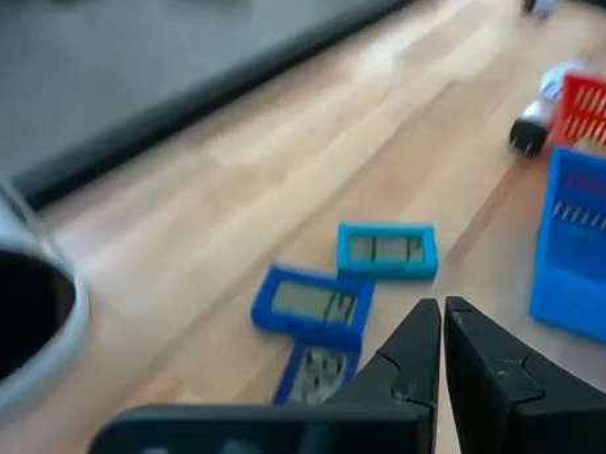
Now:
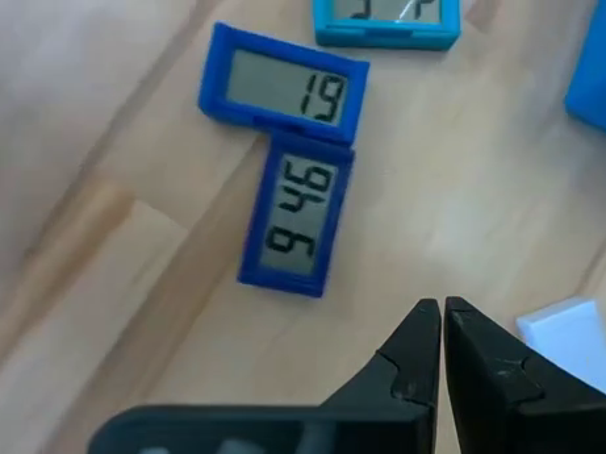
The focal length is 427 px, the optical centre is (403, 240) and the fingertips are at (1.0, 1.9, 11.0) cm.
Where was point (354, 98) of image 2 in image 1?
[362, 306]
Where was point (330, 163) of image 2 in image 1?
[343, 350]
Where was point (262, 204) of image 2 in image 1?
[285, 383]
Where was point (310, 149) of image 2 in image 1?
[328, 341]
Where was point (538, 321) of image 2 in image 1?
out of view
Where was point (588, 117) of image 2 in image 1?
[552, 319]
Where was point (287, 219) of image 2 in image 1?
[303, 393]
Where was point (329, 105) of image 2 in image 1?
[344, 312]
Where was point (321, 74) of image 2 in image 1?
[339, 293]
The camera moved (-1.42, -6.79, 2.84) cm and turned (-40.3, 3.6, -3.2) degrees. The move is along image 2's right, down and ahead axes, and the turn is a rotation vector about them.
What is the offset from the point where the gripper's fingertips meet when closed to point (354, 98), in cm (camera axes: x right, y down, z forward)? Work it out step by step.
Match in image 1: (362, 306)
Lens distortion: small
With the camera's turn undone = (362, 306) rotated by (40.3, -3.6, 3.2) degrees = (330, -27)
Disparity in y = -27 - 98 = -125 px
Pixels from centre = -27 - 240 = -267 px
Depth = (focal length × move down - pixels from centre × move ahead) / disparity = (427 × (-6.79) - (-267) × 2.84) / (-125) = (-2899.33 - (-758.28)) / (-125) = -2141.05 / (-125) = 17.1 cm
Right of the camera = (x - centre x) × depth / focal length = (354 - 403) × 17.1 / 427 = -2.0 cm
Down from the camera = (y - centre y) × depth / focal length = (98 - 240) × 17.1 / 427 = -5.7 cm
From the fingertips = (right, down, depth) - fingertips = (-2.0, -5.7, 17.1) - (1.0, 1.9, 11.0) = (-3.0, -7.6, 6.1) cm
Between the fingers? no
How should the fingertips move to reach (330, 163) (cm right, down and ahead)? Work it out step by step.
Match in image 1: (343, 350)
Lens distortion: small
With the camera's turn undone = (343, 350) rotated by (40.3, -3.6, 3.2) degrees = (311, 28)
Disparity in y = 28 - 163 = -135 px
Pixels from centre = 28 - 240 = -212 px
Depth = (focal length × move down - pixels from centre × move ahead) / disparity = (427 × (-6.79) - (-212) × 2.84) / (-135) = (-2899.33 - (-602.08)) / (-135) = -2297.25 / (-135) = 17.0 cm
Right of the camera = (x - centre x) × depth / focal length = (330 - 403) × 17.0 / 427 = -2.9 cm
Down from the camera = (y - centre y) × depth / focal length = (163 - 240) × 17.0 / 427 = -3.1 cm
From the fingertips = (right, down, depth) - fingertips = (-2.9, -3.1, 17.0) - (1.0, 1.9, 11.0) = (-3.9, -5.0, 6.0) cm
Between the fingers? no
